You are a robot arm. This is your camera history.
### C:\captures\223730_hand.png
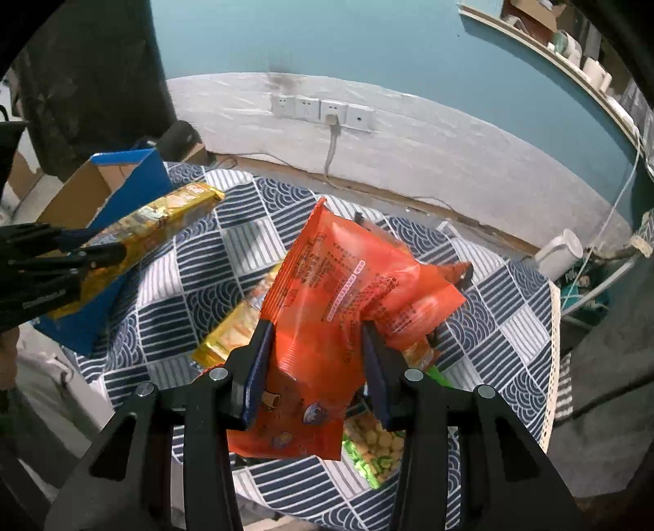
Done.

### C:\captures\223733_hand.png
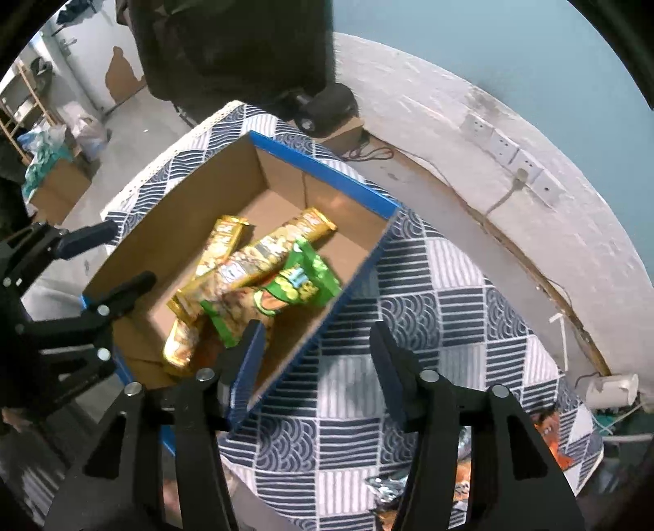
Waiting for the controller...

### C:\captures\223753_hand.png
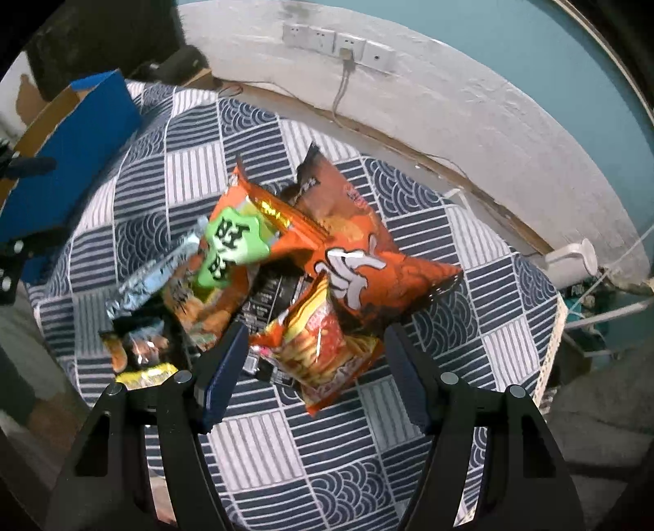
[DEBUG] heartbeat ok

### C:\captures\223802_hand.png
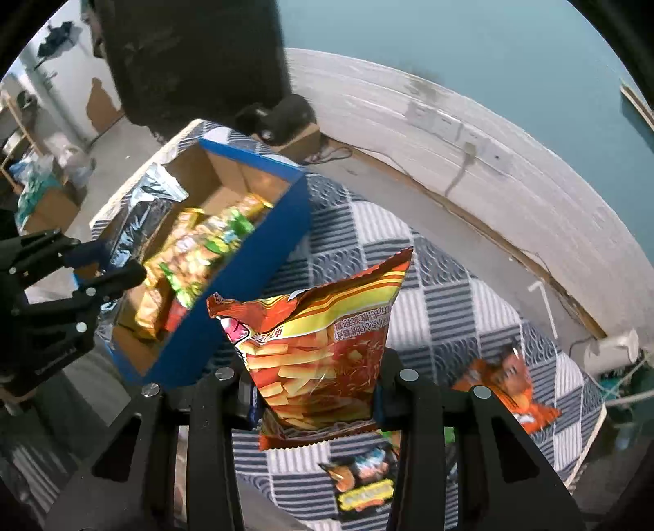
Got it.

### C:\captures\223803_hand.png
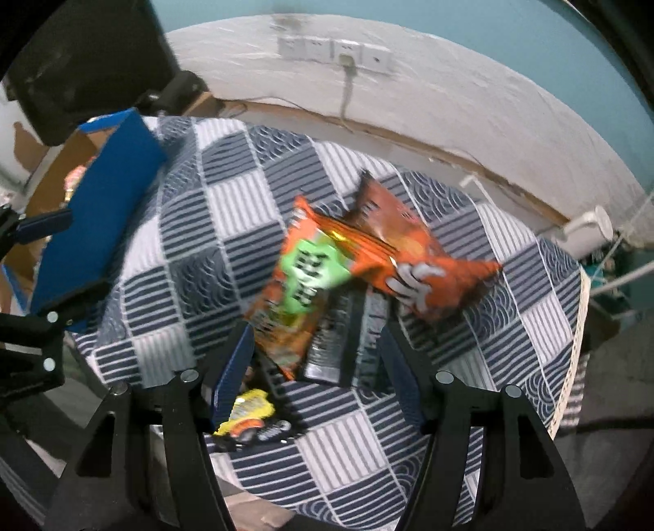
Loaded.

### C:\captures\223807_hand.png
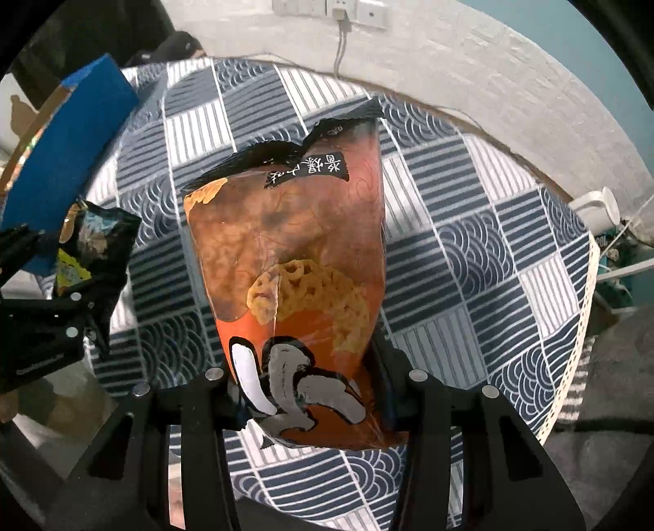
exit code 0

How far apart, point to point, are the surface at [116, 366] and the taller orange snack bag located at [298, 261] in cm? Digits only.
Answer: 24.0
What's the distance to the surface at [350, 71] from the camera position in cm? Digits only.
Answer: 63.3
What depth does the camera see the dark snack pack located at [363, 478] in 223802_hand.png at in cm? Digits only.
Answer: 20.6
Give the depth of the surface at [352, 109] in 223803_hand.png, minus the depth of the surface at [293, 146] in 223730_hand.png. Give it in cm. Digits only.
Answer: -13.9
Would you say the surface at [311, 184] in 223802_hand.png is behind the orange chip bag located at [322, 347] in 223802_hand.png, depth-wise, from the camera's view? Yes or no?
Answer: yes
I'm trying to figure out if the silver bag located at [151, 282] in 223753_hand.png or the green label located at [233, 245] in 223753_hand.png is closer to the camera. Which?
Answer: green label
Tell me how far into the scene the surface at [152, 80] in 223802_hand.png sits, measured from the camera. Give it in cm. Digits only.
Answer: 46.1
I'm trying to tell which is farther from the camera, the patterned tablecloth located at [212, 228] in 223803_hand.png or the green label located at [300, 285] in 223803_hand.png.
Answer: patterned tablecloth
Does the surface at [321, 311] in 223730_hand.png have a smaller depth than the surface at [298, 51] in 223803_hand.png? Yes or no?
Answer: yes
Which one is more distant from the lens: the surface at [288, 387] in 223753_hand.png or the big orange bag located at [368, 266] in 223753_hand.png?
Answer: surface at [288, 387] in 223753_hand.png
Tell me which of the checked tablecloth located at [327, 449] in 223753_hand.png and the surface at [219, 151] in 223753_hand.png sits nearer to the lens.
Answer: checked tablecloth located at [327, 449] in 223753_hand.png
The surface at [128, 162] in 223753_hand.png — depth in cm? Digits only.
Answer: 24.3
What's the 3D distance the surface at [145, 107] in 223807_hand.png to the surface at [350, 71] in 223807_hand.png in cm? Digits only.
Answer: 65.7
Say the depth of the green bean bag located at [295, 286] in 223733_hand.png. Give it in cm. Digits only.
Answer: 23.7
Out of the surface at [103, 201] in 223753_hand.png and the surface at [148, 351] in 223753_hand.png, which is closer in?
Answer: surface at [148, 351] in 223753_hand.png
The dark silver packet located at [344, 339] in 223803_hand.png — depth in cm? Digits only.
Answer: 22.4
